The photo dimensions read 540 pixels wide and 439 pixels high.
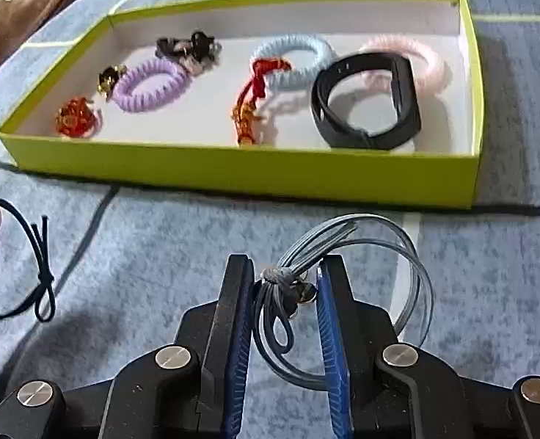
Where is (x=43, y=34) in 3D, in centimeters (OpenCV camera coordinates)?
(-25.2, -19.4, 42.2)

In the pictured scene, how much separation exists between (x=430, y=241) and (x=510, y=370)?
6.3cm

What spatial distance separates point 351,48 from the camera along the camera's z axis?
10.72 inches

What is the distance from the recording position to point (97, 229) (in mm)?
224

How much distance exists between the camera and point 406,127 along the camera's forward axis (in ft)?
0.638

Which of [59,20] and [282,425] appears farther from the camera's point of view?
[59,20]

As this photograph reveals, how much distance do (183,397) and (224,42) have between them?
0.287 metres

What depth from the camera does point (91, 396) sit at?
0.078 meters

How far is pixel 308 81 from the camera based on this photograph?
253mm

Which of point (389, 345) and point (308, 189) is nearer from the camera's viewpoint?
point (389, 345)

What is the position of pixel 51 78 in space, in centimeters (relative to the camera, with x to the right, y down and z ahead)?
(-16.0, -9.7, 28.9)

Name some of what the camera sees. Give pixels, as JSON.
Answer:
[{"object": "grey cord bracelet", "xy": [402, 252]}]

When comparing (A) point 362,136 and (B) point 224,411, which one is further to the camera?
(A) point 362,136

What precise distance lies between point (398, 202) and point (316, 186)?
36 mm

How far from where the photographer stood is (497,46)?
0.244 metres

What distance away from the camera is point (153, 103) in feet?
0.905

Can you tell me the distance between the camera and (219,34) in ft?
1.036
